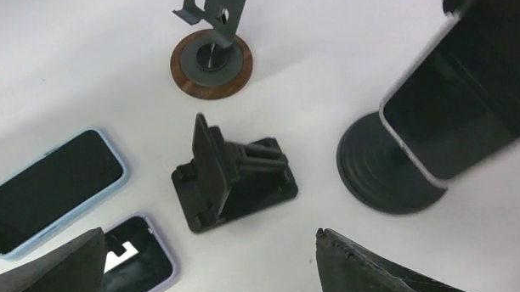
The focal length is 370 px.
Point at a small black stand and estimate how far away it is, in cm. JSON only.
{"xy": [381, 176], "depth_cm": 35.4}
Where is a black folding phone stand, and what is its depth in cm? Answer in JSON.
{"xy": [227, 180], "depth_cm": 27.3}
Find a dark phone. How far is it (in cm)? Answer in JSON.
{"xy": [42, 198], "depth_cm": 36.5}
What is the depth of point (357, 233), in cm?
35.4
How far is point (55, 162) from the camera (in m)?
0.377
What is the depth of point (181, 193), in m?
0.366
